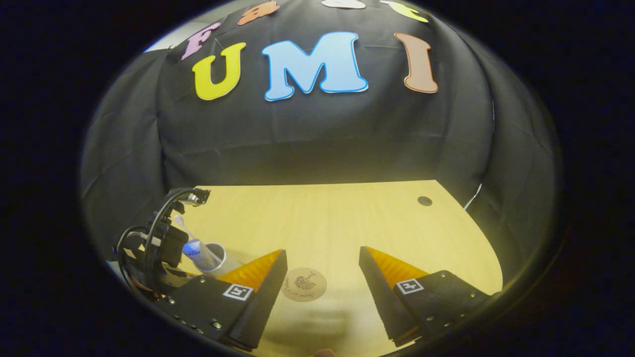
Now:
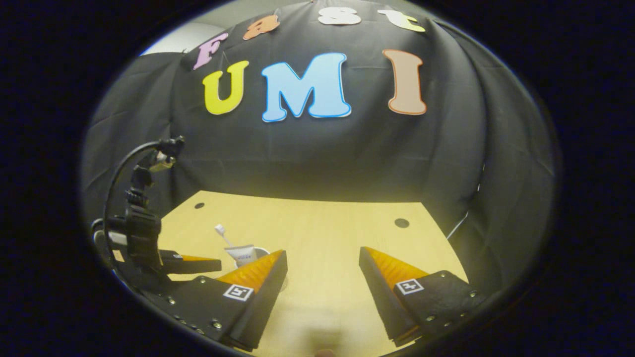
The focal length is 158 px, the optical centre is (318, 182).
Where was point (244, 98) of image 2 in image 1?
[242, 79]
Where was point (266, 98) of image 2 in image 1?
[268, 76]
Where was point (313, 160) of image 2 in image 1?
[327, 139]
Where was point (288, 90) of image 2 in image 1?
[295, 67]
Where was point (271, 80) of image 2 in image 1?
[274, 58]
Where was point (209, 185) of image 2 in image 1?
[206, 179]
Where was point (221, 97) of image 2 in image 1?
[214, 81]
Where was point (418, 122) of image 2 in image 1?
[430, 101]
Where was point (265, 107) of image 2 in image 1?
[268, 86]
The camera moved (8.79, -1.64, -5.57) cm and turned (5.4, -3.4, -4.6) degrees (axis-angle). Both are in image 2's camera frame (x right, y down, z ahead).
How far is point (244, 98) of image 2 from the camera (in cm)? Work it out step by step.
In image 1: (242, 79)
Lens distortion: too large to triangulate
Depth ≈ 52.5 cm
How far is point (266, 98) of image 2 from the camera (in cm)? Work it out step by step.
In image 1: (268, 76)
Lens distortion: too large to triangulate
Depth ≈ 51.1 cm
